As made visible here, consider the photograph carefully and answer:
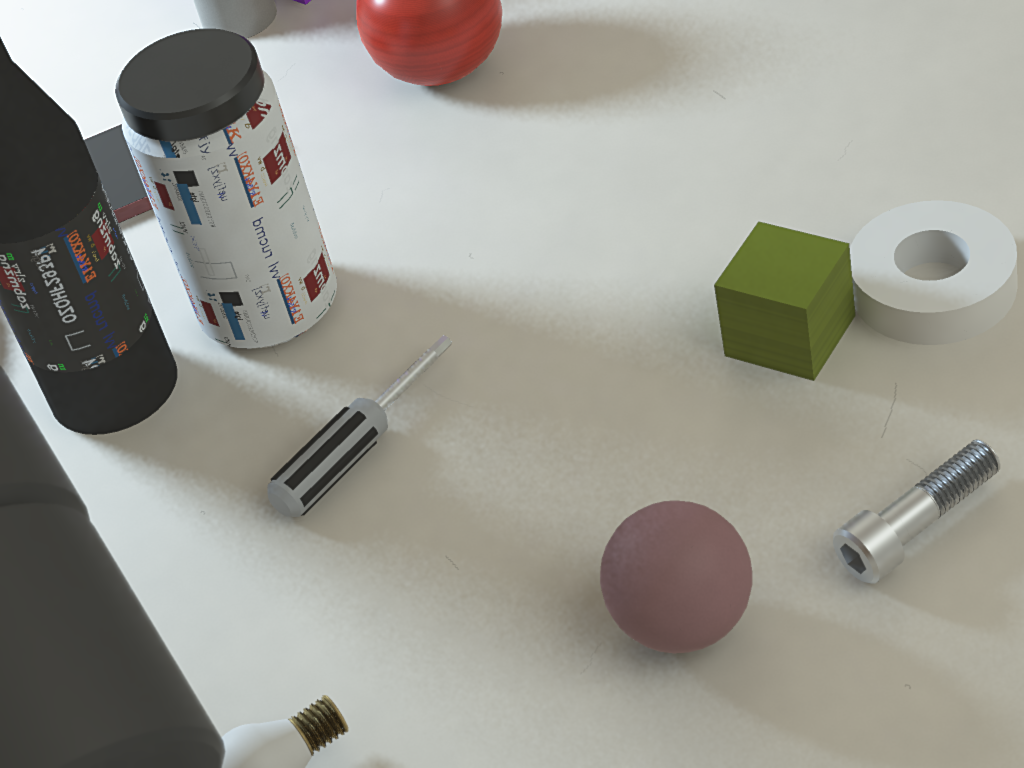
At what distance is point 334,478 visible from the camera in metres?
0.87

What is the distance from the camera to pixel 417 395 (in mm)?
906

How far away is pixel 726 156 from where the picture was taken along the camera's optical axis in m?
0.98

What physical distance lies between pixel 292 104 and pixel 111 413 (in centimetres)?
23.2

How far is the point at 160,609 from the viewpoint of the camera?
0.84 m

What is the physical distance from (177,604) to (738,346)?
0.846 feet

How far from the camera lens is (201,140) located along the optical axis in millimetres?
859

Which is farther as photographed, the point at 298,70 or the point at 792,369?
the point at 298,70

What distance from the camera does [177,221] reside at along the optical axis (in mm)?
890

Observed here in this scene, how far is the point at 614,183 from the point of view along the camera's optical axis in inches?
38.69

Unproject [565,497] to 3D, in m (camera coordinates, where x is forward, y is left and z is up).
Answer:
(0.848, -0.022, -0.046)

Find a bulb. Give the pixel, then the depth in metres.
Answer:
[284,738], 0.754 metres

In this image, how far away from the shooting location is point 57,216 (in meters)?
0.84

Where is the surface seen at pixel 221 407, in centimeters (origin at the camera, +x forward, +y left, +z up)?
(92.3, 12.9, -1.0)

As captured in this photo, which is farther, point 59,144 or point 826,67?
point 826,67

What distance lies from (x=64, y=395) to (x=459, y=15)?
275 mm

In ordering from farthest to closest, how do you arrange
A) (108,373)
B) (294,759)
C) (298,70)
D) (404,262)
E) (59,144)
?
(298,70), (404,262), (108,373), (59,144), (294,759)

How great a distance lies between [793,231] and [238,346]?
0.26 meters
